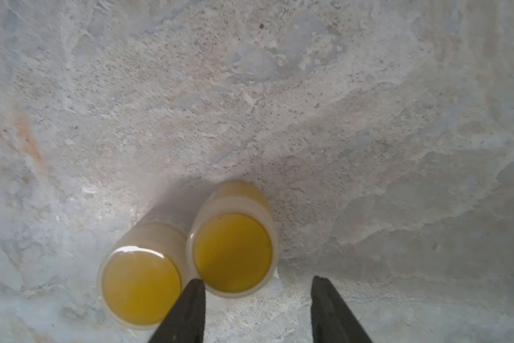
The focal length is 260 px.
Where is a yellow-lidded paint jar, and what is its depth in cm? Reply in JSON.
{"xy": [231, 245], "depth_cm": 9.8}
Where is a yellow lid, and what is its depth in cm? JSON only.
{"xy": [140, 281], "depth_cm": 9.7}
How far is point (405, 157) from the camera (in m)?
0.126
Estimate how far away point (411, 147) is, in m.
0.126
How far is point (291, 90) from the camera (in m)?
0.122
